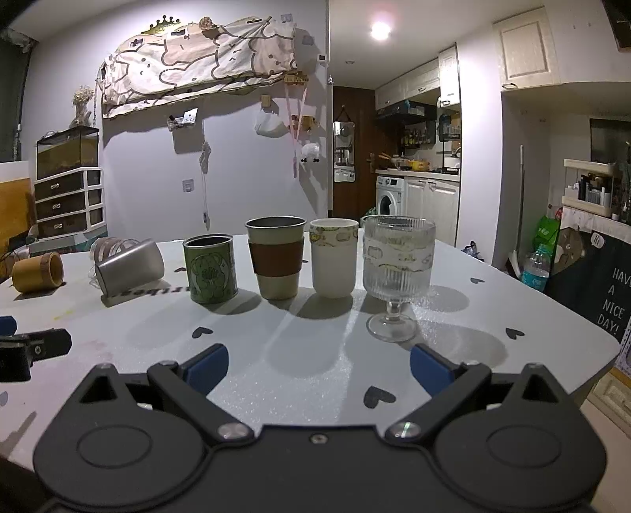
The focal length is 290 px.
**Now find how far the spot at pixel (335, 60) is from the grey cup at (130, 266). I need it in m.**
2.74m

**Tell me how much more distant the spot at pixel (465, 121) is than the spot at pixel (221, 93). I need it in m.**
0.58m

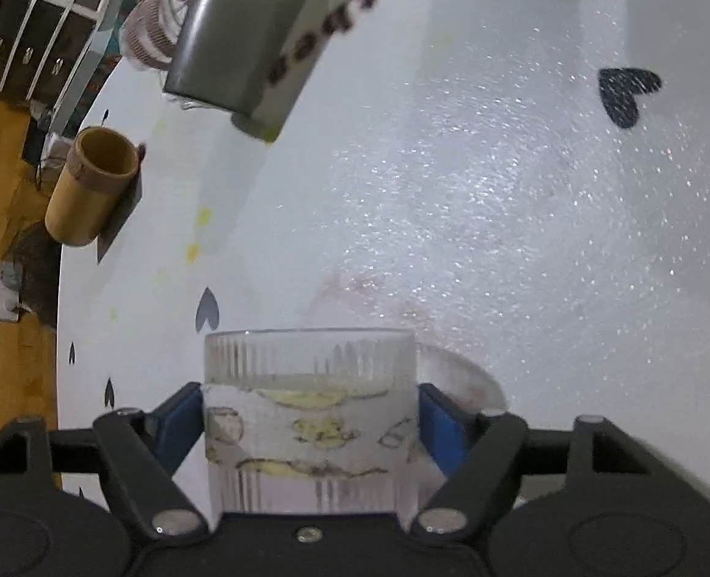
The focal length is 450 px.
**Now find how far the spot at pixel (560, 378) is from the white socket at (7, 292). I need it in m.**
1.28m

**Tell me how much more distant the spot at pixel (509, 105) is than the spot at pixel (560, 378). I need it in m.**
0.02m

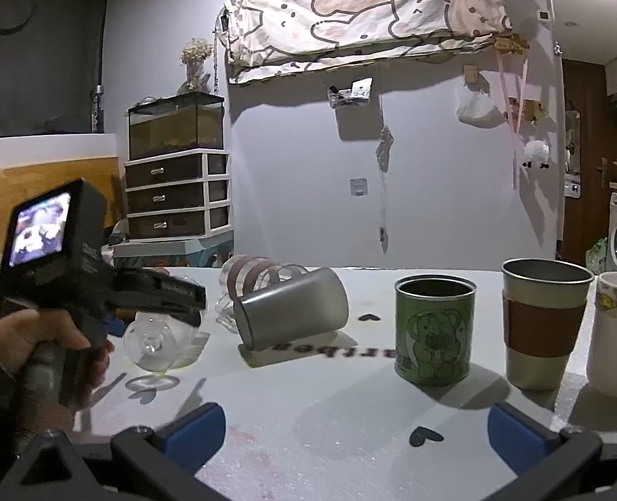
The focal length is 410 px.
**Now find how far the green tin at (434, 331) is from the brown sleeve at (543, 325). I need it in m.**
0.09m

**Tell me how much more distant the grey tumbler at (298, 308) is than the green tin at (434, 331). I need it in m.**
0.10m

